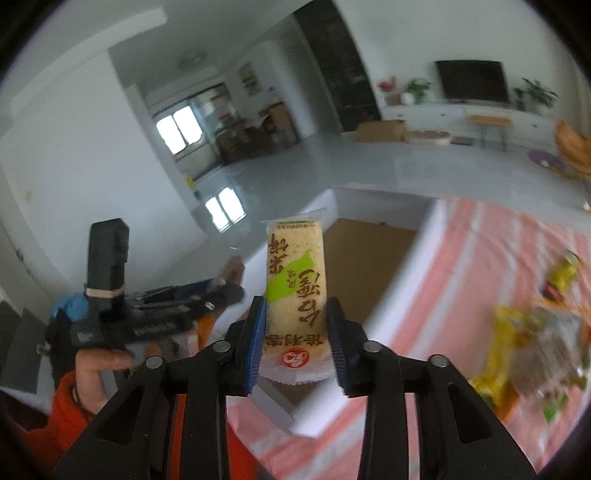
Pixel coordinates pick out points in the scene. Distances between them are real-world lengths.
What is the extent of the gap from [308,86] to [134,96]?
3.000m

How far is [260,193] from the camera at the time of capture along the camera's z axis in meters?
2.733

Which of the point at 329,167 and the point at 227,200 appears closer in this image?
the point at 329,167

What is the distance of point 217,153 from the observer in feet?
14.773

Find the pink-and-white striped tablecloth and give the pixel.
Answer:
(491,251)

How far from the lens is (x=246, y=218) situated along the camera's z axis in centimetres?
232.4

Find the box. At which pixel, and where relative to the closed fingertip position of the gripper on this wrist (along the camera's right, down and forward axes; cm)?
[417,251], offset (19.5, -2.5, 19.0)

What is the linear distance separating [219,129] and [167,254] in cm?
355.2

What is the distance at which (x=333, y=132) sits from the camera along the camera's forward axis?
12.160ft

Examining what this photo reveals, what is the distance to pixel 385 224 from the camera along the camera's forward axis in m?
0.506

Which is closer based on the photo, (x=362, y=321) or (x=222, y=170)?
(x=362, y=321)

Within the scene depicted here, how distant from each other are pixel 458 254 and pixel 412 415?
31.0 cm

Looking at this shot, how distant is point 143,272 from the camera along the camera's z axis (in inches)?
69.64

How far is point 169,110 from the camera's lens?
3461 millimetres

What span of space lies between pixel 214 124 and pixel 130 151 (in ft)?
10.951

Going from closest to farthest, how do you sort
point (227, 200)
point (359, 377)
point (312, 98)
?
1. point (359, 377)
2. point (227, 200)
3. point (312, 98)

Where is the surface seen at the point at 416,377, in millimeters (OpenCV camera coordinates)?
(44, 47, 61)

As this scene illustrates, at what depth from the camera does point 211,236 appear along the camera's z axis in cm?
232.2

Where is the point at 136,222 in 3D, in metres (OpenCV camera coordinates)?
(-1.347, -0.190, 1.636)

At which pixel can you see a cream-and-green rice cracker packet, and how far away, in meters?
(296, 281), 0.116 meters
